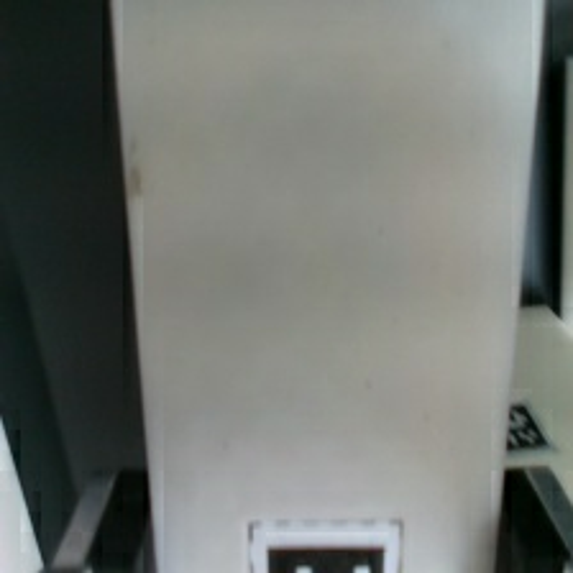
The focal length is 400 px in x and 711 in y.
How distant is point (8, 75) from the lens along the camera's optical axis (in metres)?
0.22

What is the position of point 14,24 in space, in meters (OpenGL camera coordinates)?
(-0.145, 0.076, -0.211)

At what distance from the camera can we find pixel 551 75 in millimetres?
224

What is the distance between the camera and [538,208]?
240 mm

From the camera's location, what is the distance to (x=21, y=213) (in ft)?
0.76

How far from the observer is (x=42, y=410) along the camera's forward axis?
256 mm

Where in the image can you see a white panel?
(308, 282)

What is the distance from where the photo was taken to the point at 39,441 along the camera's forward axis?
0.26m

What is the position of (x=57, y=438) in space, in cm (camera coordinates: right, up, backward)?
(-15.0, -5.7, -26.1)

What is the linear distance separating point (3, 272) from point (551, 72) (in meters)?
0.32

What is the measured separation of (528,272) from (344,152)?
230 mm

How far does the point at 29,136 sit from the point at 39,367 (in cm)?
8.0

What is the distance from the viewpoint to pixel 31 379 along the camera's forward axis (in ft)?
0.82

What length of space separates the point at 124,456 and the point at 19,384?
0.07 meters

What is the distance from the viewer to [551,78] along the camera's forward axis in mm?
224
